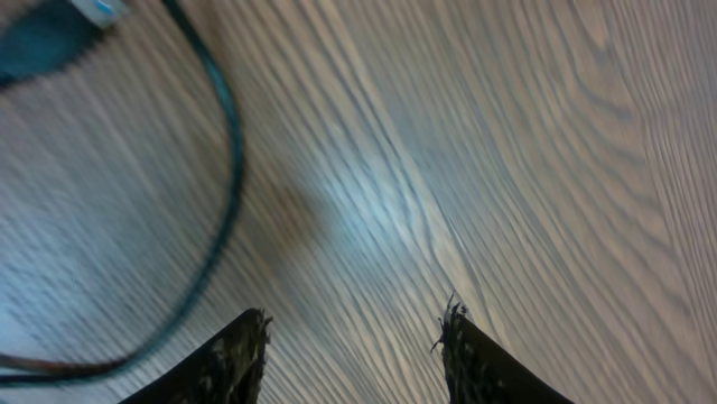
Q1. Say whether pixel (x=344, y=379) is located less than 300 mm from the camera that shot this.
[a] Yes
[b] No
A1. [a]

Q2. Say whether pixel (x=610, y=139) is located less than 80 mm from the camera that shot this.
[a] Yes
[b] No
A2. [b]

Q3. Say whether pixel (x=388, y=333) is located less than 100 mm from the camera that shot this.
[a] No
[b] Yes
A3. [a]

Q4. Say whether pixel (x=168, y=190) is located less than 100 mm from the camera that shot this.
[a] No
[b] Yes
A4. [a]

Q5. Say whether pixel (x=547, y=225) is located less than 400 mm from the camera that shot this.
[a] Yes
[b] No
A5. [a]

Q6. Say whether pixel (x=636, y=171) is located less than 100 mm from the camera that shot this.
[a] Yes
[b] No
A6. [b]

